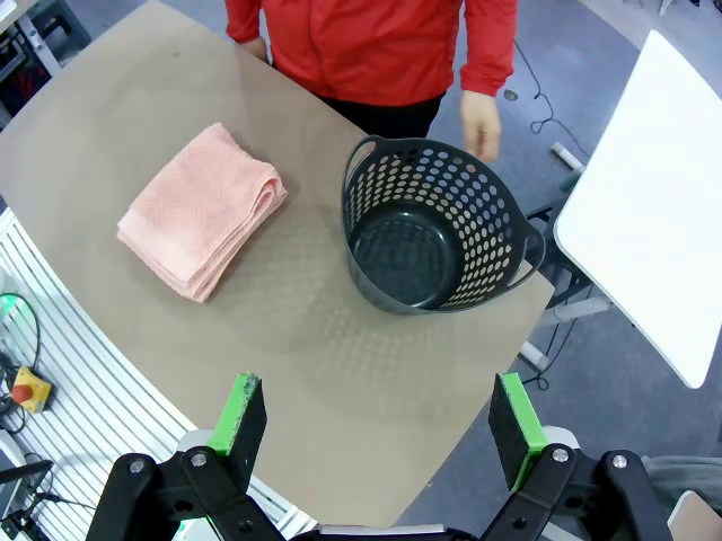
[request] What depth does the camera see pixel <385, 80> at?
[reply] ~27.4 in.
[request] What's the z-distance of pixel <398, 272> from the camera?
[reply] ~27.6 in.
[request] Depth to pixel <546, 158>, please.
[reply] ~75.3 in.
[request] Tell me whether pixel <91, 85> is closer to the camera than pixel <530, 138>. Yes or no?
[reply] Yes.
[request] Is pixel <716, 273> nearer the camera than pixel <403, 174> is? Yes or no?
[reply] No.
